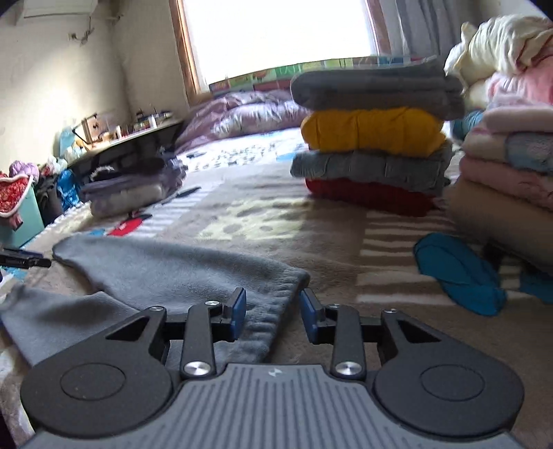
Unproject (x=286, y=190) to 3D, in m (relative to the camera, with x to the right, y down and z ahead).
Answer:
(0.023, -0.074, 0.444)

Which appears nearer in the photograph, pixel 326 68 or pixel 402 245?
pixel 402 245

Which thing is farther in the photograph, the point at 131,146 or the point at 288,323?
the point at 131,146

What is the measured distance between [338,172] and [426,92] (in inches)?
6.51

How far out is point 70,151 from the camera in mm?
1279

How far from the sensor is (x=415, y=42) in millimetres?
1084

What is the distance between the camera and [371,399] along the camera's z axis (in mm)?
45

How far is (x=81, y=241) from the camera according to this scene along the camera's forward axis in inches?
15.63

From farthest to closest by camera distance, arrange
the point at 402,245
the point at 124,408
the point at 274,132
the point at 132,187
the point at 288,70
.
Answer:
the point at 288,70
the point at 274,132
the point at 132,187
the point at 402,245
the point at 124,408

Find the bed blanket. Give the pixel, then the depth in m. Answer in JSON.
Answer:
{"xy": [263, 221], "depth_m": 0.360}

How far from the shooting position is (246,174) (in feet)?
1.878

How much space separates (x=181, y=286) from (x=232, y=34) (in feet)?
6.619

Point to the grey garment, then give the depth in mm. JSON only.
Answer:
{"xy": [166, 273], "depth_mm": 262}

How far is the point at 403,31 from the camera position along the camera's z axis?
107.4 cm

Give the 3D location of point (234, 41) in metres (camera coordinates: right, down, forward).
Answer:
(-0.296, -1.444, 1.536)

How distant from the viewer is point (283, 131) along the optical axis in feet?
4.052

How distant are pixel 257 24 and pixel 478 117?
168.6 cm

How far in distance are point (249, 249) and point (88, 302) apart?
0.194 m

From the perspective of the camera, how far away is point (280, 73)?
1.490 m
